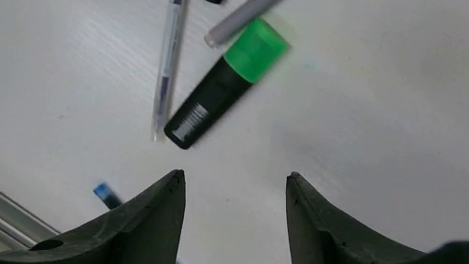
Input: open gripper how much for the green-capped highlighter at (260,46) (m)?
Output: ~0.025 meters.
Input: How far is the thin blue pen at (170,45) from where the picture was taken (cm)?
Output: ~24.1 centimeters.
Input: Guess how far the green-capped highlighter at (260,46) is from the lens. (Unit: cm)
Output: ~22.2 centimeters.
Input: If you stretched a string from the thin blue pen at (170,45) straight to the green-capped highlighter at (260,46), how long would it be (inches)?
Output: ~2.4 inches.
